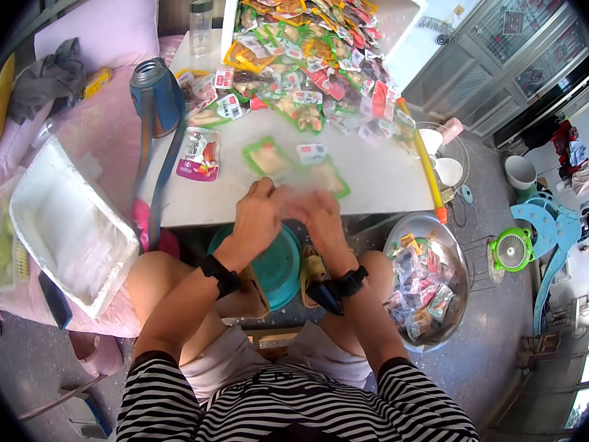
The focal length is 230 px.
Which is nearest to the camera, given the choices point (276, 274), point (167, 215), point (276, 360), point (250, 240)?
point (250, 240)

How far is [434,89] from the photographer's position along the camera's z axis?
44.93 inches

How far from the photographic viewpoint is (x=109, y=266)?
314mm

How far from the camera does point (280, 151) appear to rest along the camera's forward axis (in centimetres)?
48.2

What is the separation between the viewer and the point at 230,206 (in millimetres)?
412

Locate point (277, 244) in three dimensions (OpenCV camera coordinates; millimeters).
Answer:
(-58, 82, 775)

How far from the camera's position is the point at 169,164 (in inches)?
15.90

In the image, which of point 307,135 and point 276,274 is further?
point 276,274

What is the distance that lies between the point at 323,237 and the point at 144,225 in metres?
0.333

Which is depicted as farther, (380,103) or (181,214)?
(380,103)

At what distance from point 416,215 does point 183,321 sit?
961 millimetres

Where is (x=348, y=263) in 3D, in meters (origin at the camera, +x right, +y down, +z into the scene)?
(0.088, 0.069, 0.356)

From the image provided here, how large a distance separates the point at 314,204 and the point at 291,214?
0.046 m

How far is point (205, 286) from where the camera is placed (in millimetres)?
297

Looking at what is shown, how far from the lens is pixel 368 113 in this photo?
0.563 meters

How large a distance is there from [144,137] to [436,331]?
4.530 ft

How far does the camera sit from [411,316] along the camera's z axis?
2.953ft

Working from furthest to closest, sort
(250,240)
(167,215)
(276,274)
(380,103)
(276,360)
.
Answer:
(276,274) > (380,103) > (276,360) > (167,215) > (250,240)

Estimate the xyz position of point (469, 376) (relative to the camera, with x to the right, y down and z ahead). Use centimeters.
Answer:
(129.8, 117.3, 98.0)

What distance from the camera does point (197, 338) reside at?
13.69 inches

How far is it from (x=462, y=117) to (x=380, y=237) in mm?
1409

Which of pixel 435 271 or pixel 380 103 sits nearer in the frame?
pixel 380 103

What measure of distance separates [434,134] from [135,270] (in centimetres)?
125.9
